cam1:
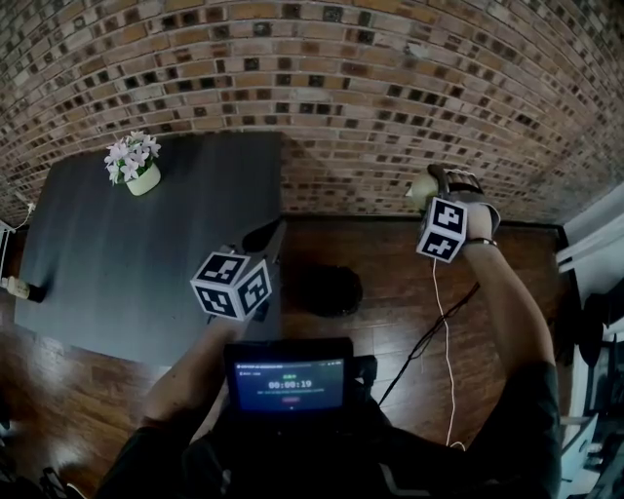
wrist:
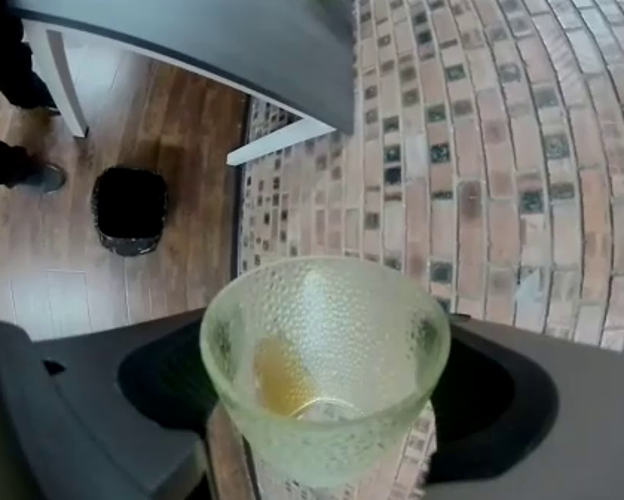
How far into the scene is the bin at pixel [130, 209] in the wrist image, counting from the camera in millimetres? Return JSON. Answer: {"value_mm": 685}
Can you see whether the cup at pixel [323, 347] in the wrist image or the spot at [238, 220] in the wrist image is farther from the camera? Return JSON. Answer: {"value": "spot at [238, 220] in the wrist image"}
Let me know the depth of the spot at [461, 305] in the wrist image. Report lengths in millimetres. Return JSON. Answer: {"value_mm": 423}
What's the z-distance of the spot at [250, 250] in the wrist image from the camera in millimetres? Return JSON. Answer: {"value_mm": 1031}
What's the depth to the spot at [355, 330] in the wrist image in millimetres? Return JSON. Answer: {"value_mm": 116}
